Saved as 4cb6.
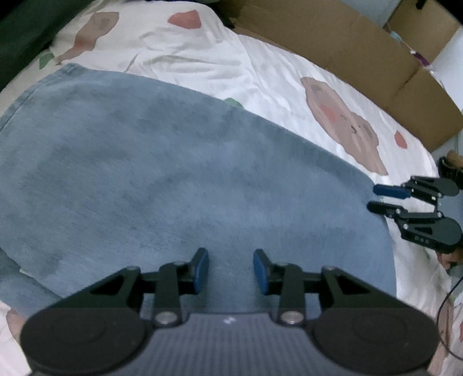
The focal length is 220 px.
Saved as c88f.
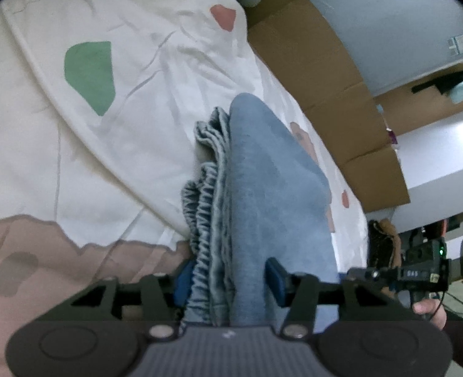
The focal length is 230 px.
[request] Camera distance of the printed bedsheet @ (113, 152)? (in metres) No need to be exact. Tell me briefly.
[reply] The scene depth at the printed bedsheet @ (113, 152) is 0.15 m.
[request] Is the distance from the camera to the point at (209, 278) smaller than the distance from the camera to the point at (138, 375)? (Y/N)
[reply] N
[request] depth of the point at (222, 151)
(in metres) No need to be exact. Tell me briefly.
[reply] The depth of the point at (222, 151) is 0.19 m.
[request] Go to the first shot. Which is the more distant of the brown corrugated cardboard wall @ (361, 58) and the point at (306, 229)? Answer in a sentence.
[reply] Given the brown corrugated cardboard wall @ (361, 58) and the point at (306, 229), the farther one from the lens is the brown corrugated cardboard wall @ (361, 58).
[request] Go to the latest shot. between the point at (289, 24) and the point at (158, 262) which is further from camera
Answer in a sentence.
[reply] When the point at (289, 24) and the point at (158, 262) are compared by camera distance, the farther is the point at (289, 24).
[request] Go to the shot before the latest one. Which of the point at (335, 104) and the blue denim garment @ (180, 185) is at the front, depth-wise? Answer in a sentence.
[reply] Weighing the point at (335, 104) against the blue denim garment @ (180, 185) for camera distance, the nearer is the blue denim garment @ (180, 185).
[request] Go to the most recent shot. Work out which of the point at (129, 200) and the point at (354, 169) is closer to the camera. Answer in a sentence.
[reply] From the camera's viewpoint, the closer of the point at (129, 200) and the point at (354, 169) is the point at (129, 200).
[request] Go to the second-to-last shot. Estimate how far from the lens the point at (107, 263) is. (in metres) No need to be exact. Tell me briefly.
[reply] The point at (107, 263) is at a depth of 0.13 m.
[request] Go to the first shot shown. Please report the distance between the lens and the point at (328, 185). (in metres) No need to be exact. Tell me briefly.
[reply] The point at (328, 185) sits 0.22 m from the camera.
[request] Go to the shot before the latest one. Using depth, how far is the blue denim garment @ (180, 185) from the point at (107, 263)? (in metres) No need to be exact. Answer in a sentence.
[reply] The 3D distance between the blue denim garment @ (180, 185) and the point at (107, 263) comes to 0.08 m.
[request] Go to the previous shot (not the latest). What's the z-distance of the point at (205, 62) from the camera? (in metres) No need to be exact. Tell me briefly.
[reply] The point at (205, 62) is at a depth of 0.28 m.
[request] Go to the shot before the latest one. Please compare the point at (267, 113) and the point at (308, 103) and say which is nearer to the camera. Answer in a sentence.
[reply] Between the point at (267, 113) and the point at (308, 103), the one that comes first in depth is the point at (267, 113).
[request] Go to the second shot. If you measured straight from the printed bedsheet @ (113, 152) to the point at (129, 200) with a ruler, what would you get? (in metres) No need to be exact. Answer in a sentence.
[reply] The Euclidean distance from the printed bedsheet @ (113, 152) to the point at (129, 200) measures 0.04 m.
